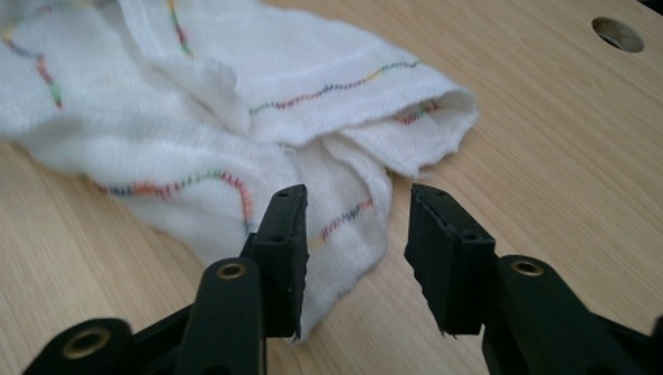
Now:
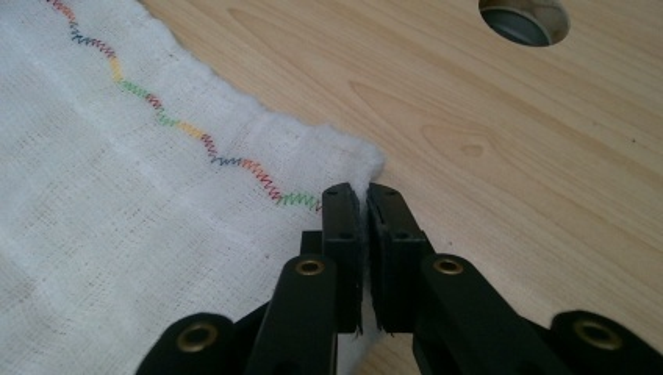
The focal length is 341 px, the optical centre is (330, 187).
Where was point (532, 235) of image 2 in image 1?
[622, 126]
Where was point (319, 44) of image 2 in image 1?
[503, 19]
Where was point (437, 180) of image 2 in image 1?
[570, 91]
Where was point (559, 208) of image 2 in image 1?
[638, 120]
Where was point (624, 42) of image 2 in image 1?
out of view
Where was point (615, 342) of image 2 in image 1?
on the gripper
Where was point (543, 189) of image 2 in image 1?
[629, 110]
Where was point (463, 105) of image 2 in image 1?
[584, 65]
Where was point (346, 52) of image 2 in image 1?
[518, 26]
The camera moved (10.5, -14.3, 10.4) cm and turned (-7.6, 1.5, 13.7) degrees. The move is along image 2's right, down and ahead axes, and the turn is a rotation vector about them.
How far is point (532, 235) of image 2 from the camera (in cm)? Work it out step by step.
Same point in image 1: (622, 126)
Lens distortion: small
Corrected for the turn = (622, 126) rotated by (7.6, -1.5, -13.7) degrees = (592, 11)
Shift in y = 11 − 235 = -224 px
Pixels from centre = 11 − 187 = -176 px
Depth = (focal length × move down − pixels from centre × move ahead) / shift = (341 × (-14.3) − (-176) × 10.4) / (-224) = (-4876.3 − (-1830.4)) / (-224) = -3045.9 / (-224) = 13.6 cm
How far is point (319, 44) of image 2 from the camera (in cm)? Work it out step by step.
Same point in image 1: (503, 19)
Lens distortion: small
Corrected for the turn = (503, 19) rotated by (7.6, -1.5, -13.7) degrees = (453, -78)
Shift in x = 453 − 319 = 134 px
Pixels from centre = 453 − 330 = 123 px
Depth = (focal length × move right − pixels from centre × move ahead) / shift = (341 × 10.5 − 123 × 10.4) / 134 = (3580.5 − 1279.2) / 134 = 2301.3 / 134 = 17.2 cm
